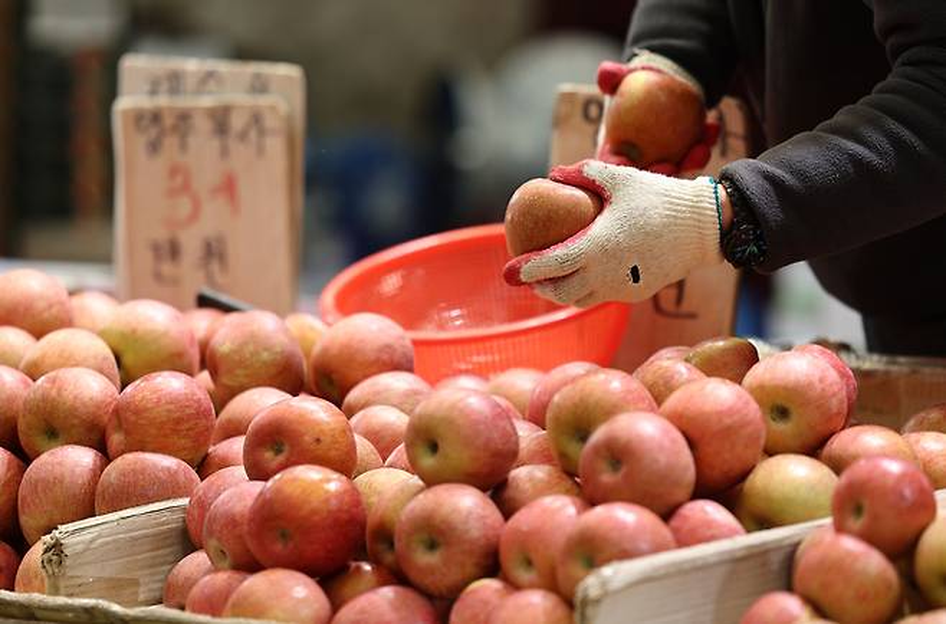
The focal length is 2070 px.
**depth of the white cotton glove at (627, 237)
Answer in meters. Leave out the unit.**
1.58

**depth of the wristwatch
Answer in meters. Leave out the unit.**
1.59

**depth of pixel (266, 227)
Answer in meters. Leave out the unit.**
2.20

